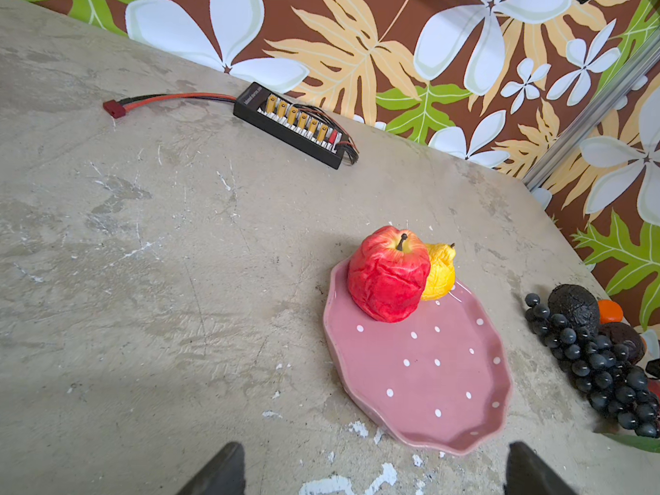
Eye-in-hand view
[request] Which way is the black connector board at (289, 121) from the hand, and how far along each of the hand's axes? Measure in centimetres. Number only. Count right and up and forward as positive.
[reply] -11.0, +7.0, +39.3
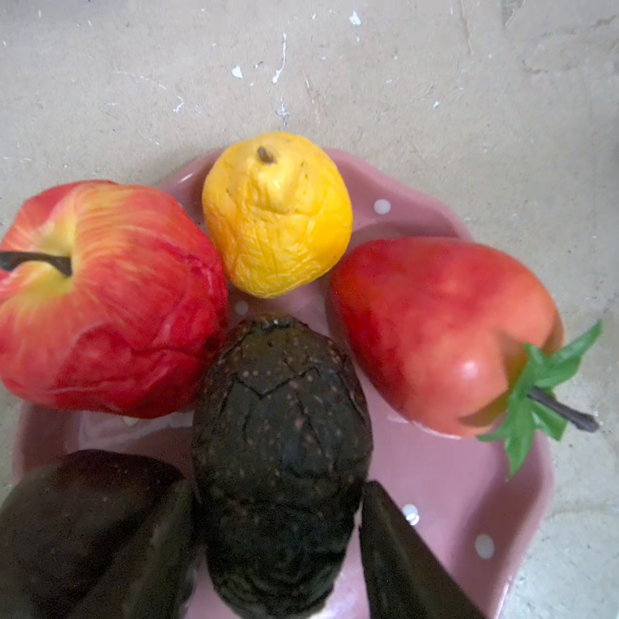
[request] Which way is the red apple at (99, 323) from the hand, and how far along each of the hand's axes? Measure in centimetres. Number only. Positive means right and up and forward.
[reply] -4.3, +4.6, +1.2
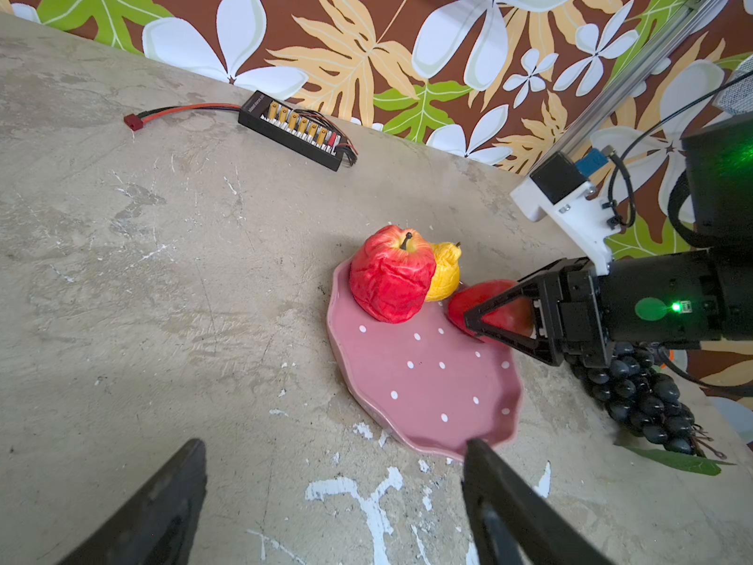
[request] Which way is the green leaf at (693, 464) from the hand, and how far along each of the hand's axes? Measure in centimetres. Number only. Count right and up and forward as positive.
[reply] +34.1, -19.5, +13.2
